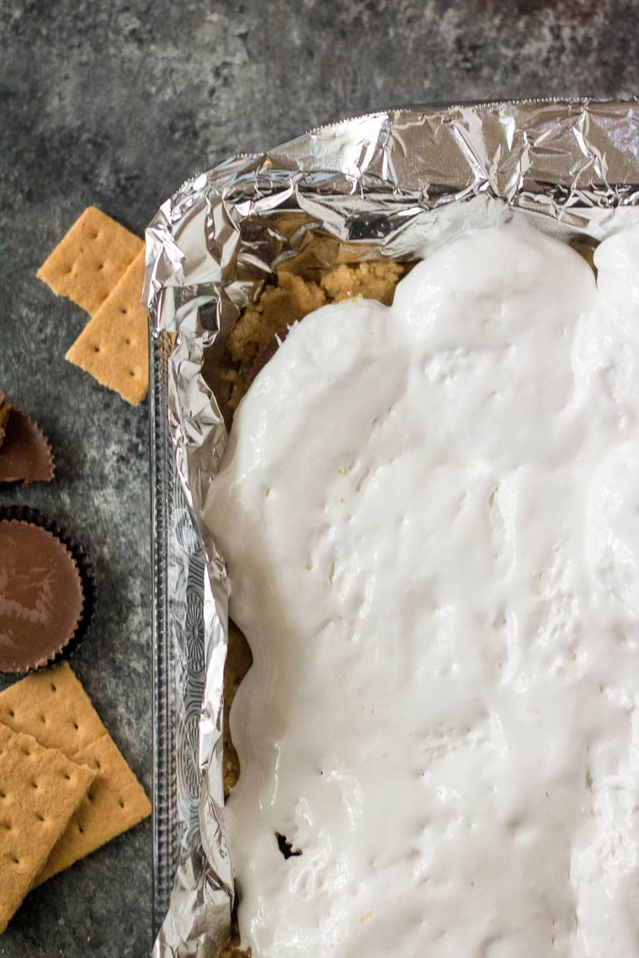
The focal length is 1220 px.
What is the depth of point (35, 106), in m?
0.41
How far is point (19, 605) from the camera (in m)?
0.39
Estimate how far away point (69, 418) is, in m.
0.41
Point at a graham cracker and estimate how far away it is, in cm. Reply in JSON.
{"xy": [118, 339], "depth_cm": 40.4}
